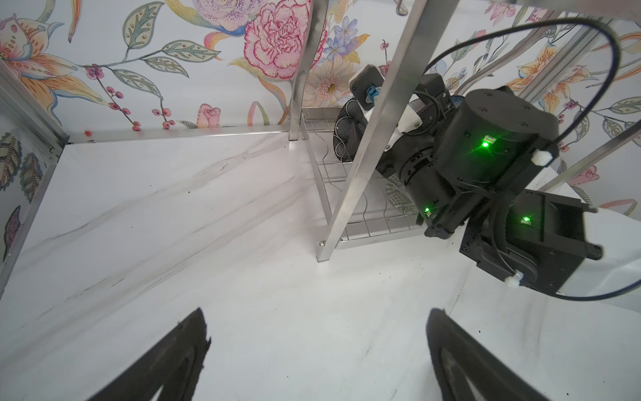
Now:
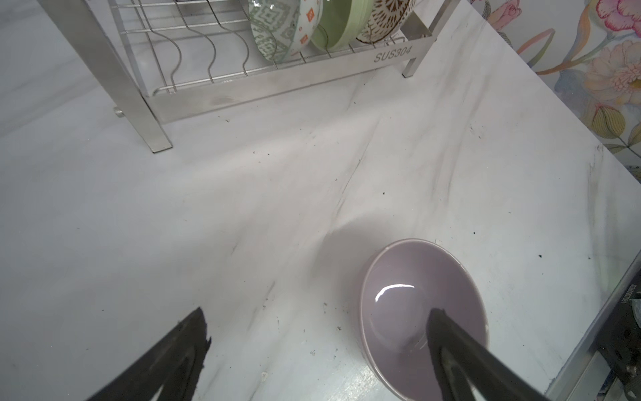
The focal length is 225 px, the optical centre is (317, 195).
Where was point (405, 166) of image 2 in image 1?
[497, 310]
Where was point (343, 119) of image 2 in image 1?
[443, 256]
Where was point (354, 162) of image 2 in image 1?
[454, 297]
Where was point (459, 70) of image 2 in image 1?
hidden
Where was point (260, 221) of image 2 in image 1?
[385, 333]
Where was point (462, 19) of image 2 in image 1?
[540, 177]
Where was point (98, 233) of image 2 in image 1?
[286, 316]
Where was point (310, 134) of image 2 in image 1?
[419, 265]
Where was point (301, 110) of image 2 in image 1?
[413, 244]
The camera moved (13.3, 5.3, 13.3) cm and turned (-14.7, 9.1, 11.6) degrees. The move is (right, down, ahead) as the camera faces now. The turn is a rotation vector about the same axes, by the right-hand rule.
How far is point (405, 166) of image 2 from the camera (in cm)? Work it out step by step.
Match in image 1: (497, 310)
Lens distortion: small, but non-square pixels can throw off triangulation
Depth: about 31.3 cm
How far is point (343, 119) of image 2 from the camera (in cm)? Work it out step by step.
Match in image 1: (443, 256)
Lens distortion: small
Corrected for the turn = (443, 256) rotated by (14.7, -9.1, -11.6) degrees = (401, 174)
Disparity in x = 401 - 343 = 58 px
Pixels from centre = 401 - 317 = 84 px
Depth = (focal length * move right - pixels from centre * move ahead) / disparity = (225 * 13.3 - 84 * 13.3) / 58 = (2992.5 - 1117.2) / 58 = 1875.3 / 58 = 32.3 cm
